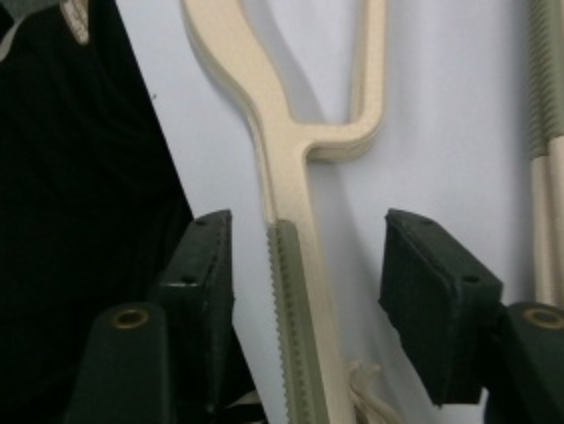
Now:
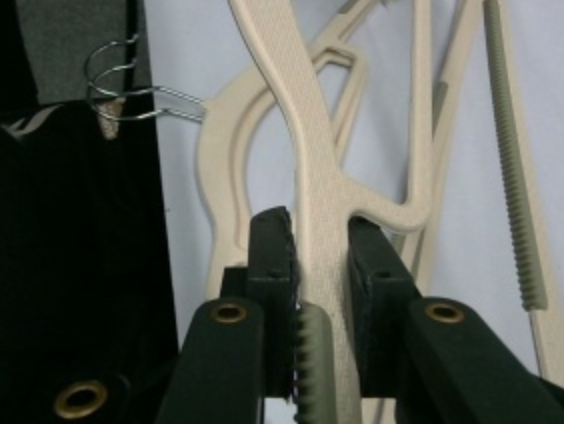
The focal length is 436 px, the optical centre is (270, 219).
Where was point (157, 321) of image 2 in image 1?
hidden
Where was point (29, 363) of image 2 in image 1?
[67, 323]
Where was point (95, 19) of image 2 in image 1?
out of view
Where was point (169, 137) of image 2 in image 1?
out of view
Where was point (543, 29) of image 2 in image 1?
out of view
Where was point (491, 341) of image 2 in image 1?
on the gripper
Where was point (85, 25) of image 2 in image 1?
out of view
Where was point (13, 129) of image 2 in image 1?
out of view
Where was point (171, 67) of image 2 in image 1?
out of view
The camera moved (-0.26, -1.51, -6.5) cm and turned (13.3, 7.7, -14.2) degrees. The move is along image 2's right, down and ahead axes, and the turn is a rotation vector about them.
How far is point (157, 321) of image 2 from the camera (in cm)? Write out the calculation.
In image 1: hidden, so can't triangulate
Depth by eye ≈ 28.6 cm
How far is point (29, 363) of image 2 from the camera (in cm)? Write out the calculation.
In image 1: (67, 323)
Lens distortion: small
With the camera's turn undone = (67, 323) rotated by (-13.3, -7.7, 14.2) degrees = (-66, 379)
Shift in x = -66 - 29 = -95 px
Pixels from centre = -66 - 270 = -336 px
Depth = (focal length * move right - pixels from centre * move ahead) / shift = (436 * (-0.26) - (-336) * (-6.5)) / (-95) = (-113.36 - 2184) / (-95) = -2297.36 / (-95) = 24.2 cm
